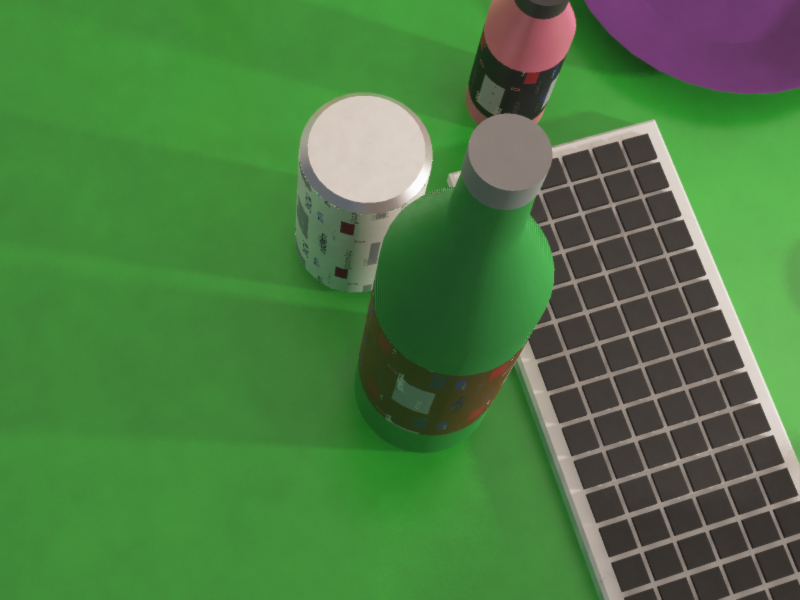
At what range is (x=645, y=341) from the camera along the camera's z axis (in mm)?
776

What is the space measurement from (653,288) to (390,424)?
175mm

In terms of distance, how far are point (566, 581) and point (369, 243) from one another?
0.688 feet

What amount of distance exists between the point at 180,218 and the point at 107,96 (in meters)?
0.089

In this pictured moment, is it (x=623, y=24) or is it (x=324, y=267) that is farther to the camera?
(x=623, y=24)

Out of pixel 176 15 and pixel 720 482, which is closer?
pixel 720 482

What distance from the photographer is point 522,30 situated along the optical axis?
0.731m

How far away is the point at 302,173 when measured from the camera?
2.246 feet

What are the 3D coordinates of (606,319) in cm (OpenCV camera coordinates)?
(11.5, 1.1, 77.8)

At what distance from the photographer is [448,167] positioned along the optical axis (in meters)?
0.819

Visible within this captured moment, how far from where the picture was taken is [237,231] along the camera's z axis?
79.4 cm

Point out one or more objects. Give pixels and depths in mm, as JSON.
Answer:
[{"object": "bottle", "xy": [457, 293], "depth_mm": 561}]

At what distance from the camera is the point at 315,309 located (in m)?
0.783

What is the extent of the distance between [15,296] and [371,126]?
23.0 cm

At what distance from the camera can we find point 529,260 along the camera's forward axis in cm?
56.4

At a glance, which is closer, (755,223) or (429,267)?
(429,267)

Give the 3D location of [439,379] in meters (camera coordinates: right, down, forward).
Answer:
(0.018, 0.036, 0.628)

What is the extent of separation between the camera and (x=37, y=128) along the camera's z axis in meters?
0.805
